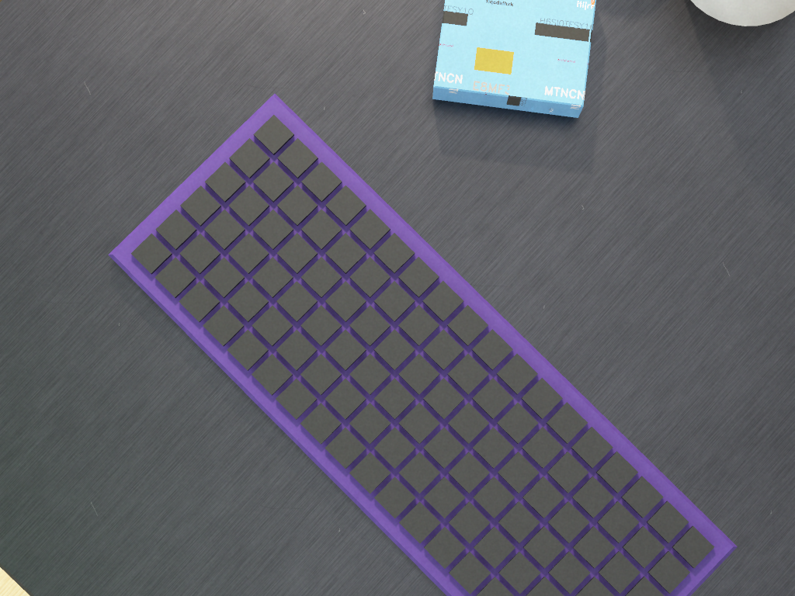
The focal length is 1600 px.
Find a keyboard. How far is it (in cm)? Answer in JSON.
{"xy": [407, 379], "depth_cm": 87.7}
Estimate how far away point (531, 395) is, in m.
0.876
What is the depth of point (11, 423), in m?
0.890
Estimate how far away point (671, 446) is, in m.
0.889
